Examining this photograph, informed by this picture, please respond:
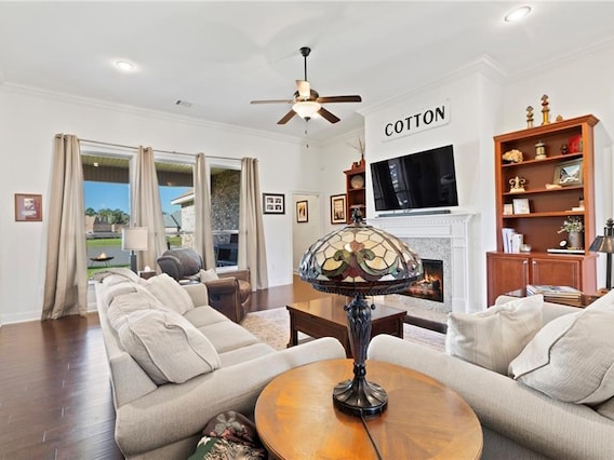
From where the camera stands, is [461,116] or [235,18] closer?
[235,18]

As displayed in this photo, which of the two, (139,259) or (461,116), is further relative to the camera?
(139,259)

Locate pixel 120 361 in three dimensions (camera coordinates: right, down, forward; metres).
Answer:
(-0.71, 0.50, 1.23)

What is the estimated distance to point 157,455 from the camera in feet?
3.80

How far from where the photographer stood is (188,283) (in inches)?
155

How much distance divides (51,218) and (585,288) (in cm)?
658

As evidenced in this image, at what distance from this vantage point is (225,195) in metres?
6.56

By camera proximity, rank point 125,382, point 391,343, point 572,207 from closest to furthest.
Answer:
1. point 125,382
2. point 391,343
3. point 572,207

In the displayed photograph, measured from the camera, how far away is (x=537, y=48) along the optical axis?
12.5ft

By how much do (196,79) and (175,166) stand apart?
6.47 ft

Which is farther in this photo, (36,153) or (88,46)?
(36,153)

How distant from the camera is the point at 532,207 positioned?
422cm

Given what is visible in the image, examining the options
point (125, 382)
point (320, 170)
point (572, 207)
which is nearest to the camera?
point (125, 382)

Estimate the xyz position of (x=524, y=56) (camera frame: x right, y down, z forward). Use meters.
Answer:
(2.61, -2.08, 3.99)

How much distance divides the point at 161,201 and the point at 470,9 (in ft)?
16.4

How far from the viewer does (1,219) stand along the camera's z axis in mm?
4297

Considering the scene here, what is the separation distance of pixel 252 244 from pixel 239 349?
14.2 feet

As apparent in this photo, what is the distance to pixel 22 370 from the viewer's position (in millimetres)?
2820

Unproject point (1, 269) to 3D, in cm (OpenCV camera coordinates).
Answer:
(-405, 52, 429)

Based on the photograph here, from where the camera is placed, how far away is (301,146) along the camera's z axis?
742cm

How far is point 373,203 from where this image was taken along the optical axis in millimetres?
5544

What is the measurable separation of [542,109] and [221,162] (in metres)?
5.06

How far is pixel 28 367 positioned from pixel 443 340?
3.89 metres
